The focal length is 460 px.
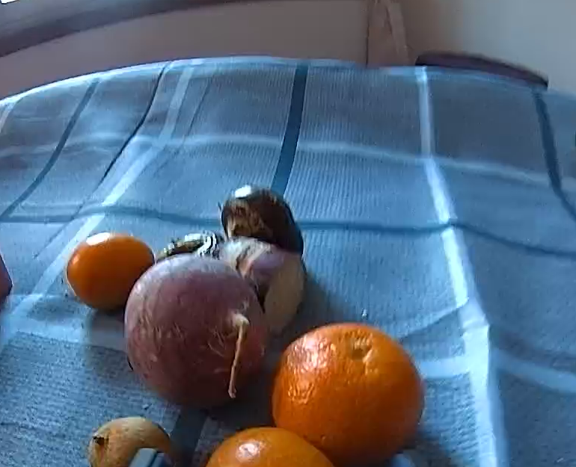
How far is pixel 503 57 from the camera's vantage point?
2.075 meters

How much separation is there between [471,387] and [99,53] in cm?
138.1

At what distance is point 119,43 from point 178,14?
242 mm

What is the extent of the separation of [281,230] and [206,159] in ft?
0.504

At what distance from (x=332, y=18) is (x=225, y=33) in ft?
2.149

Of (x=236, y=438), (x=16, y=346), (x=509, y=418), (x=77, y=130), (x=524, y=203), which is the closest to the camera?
(x=236, y=438)

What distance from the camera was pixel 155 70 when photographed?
0.414 meters

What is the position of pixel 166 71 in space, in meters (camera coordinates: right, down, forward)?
(-0.112, -0.159, 0.411)

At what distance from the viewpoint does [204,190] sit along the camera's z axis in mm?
301

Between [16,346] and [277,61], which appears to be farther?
[277,61]

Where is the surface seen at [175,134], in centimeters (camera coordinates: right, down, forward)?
(-9.0, -8.3, 36.2)

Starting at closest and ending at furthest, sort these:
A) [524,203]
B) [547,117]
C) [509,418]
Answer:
1. [509,418]
2. [524,203]
3. [547,117]

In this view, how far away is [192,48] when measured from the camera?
1.481 metres

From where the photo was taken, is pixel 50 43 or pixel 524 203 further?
pixel 50 43

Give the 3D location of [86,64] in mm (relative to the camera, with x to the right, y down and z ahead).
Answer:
(-573, -526, 1201)

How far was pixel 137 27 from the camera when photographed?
128.8 centimetres

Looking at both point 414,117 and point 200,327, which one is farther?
point 414,117

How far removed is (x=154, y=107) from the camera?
1.272 feet

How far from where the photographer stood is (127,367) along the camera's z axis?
0.169 meters

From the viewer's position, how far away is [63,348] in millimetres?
176

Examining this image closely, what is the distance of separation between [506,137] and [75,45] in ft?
4.006

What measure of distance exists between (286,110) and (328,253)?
17.6 centimetres

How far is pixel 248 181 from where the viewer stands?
0.310m
